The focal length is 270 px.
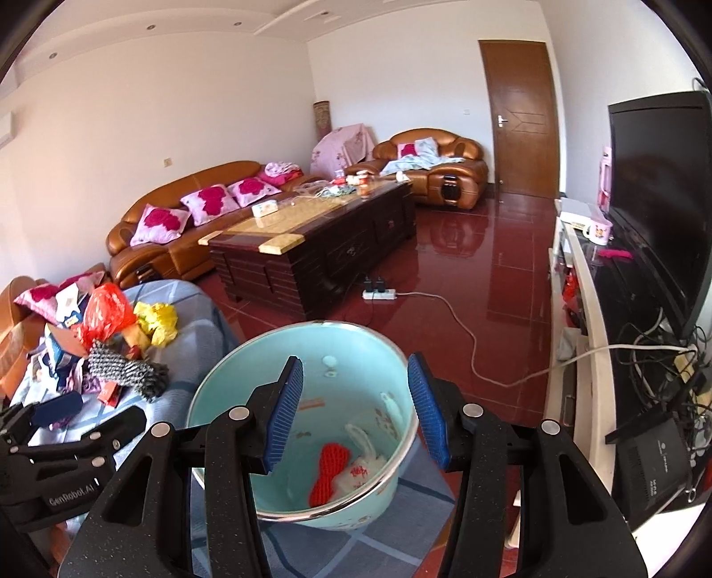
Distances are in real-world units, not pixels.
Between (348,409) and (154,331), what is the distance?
28.6 cm

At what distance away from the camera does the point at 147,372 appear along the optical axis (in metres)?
0.206

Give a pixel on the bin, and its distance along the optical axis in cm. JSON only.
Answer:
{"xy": [223, 391], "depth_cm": 26.8}

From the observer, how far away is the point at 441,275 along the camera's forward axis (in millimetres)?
1521

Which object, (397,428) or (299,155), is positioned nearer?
(397,428)

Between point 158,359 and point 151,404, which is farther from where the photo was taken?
point 158,359

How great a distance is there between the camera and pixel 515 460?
0.060m

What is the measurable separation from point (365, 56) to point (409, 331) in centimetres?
400.9

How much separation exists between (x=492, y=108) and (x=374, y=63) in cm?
177.6

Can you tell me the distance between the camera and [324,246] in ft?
4.090

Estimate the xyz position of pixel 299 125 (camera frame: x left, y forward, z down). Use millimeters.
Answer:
(798, 3555, -2518)

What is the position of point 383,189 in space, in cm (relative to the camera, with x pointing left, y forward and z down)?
(-20.4, 168.5, -66.0)

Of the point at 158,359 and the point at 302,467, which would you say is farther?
the point at 302,467

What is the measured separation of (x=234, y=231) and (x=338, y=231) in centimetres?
57.9

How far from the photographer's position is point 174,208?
212.6 cm

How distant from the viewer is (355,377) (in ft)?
1.078

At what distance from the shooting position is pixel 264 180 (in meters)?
2.695

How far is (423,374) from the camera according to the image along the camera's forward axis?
0.098 meters
